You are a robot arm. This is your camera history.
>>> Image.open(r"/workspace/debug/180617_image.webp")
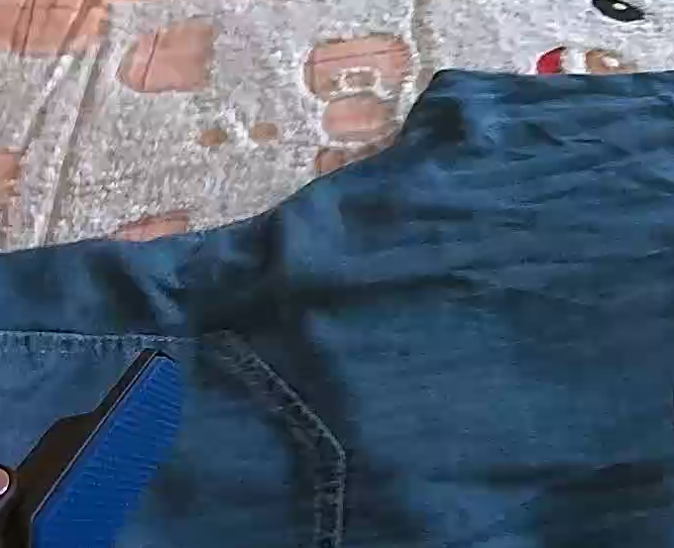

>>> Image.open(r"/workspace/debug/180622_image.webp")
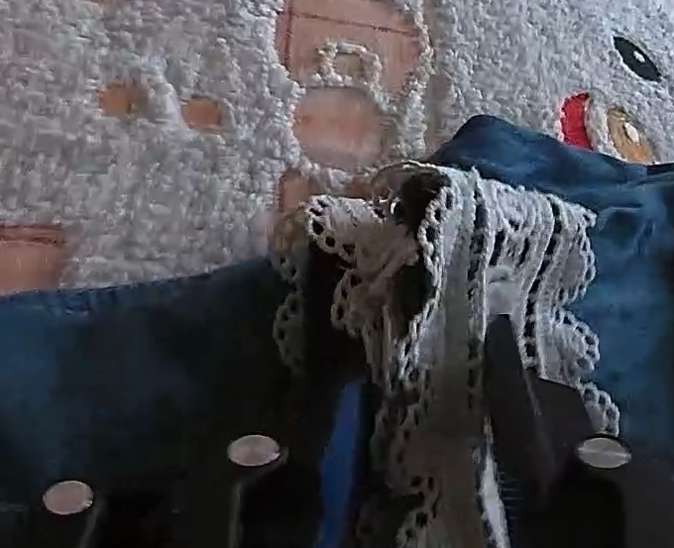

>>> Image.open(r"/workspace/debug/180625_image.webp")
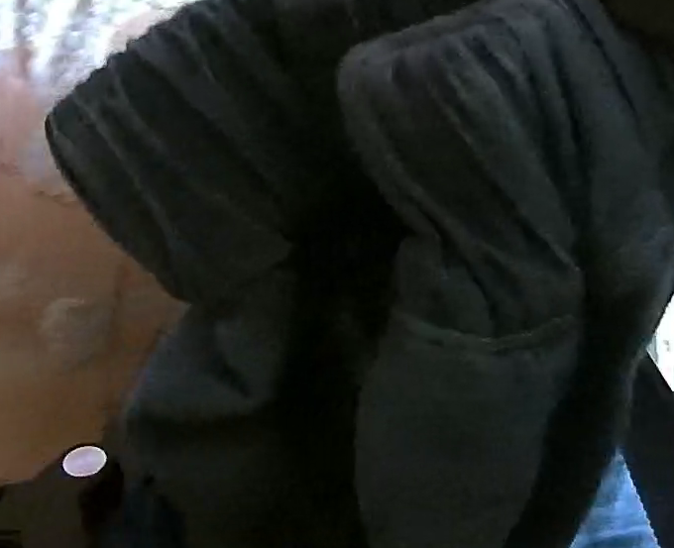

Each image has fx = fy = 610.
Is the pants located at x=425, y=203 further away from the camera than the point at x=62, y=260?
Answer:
No.
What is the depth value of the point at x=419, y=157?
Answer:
6.7cm.
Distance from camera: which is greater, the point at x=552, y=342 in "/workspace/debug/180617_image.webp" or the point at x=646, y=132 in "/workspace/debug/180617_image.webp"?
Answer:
The point at x=646, y=132 in "/workspace/debug/180617_image.webp".
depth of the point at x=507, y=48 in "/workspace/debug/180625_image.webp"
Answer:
6.3cm.
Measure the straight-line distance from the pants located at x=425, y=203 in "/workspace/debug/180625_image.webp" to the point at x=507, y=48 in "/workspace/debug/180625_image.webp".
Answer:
2.0cm.
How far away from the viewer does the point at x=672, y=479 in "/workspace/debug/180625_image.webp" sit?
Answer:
7.8cm.
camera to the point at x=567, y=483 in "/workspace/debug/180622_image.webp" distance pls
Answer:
7.4cm.
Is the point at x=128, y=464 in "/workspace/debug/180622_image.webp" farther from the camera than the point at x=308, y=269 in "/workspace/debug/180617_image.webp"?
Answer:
No.
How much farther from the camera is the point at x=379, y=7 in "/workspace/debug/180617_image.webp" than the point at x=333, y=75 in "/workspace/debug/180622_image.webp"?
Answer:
12.1cm.
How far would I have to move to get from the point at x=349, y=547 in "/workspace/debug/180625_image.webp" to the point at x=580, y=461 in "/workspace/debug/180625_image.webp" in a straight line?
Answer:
4.1cm.
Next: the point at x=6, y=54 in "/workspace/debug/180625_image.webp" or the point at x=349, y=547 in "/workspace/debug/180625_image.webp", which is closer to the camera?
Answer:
The point at x=349, y=547 in "/workspace/debug/180625_image.webp".
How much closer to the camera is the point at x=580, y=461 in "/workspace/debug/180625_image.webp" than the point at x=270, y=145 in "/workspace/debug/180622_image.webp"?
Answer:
7.1cm.
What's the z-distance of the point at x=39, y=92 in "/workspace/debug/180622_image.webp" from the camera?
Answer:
13.4cm.
